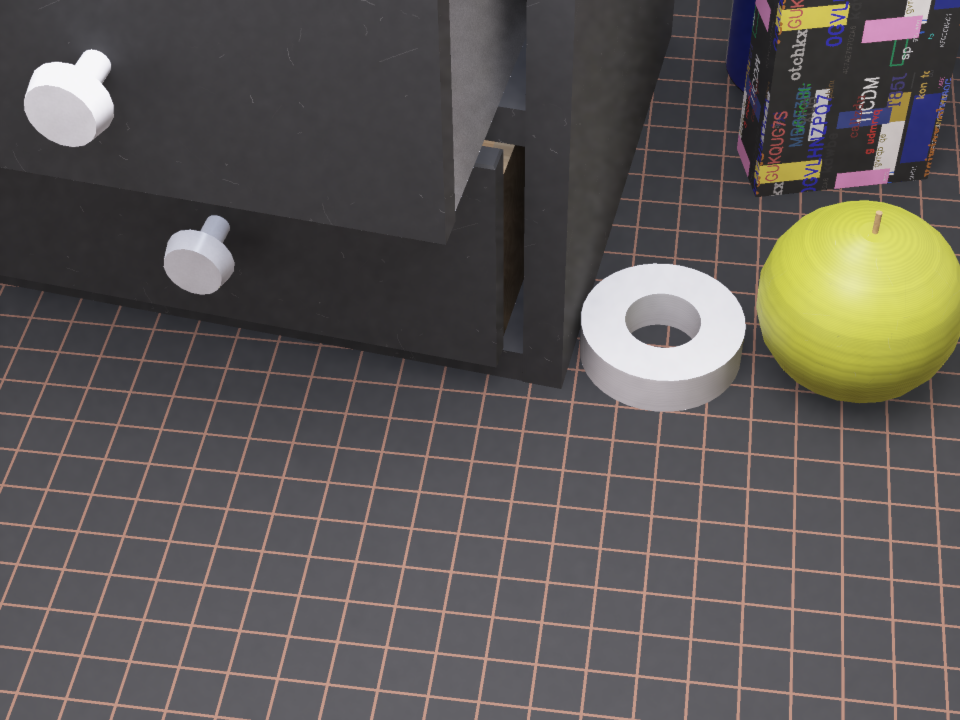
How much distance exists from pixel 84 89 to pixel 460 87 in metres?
0.119

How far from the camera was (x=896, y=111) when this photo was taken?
2.532 feet

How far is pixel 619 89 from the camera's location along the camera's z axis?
0.726 metres

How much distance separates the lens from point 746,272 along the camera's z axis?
765 millimetres

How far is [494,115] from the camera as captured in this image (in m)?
0.621

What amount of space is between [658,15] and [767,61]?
3.22 inches

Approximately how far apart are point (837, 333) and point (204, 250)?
0.808 ft

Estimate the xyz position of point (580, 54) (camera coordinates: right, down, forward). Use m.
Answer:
(0.036, -0.109, 0.607)

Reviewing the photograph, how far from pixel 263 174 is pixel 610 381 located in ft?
0.669

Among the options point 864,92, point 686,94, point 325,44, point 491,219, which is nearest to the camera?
point 325,44

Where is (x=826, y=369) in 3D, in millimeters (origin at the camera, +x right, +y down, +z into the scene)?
(136, 4, 673)

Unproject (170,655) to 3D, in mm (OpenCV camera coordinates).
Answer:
(-114, 109, 630)

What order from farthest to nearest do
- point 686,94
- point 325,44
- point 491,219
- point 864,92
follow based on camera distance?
point 686,94
point 864,92
point 491,219
point 325,44

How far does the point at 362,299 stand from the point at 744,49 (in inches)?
10.09

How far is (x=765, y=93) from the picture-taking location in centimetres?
76.1

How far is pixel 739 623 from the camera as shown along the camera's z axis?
2.090 ft

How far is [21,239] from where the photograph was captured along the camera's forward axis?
72.1 cm

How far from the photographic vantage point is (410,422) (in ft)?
2.318

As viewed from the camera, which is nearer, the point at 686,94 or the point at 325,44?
the point at 325,44

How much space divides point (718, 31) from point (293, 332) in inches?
11.77

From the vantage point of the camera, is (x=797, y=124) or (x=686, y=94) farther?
(x=686, y=94)

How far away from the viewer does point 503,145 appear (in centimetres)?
66.3
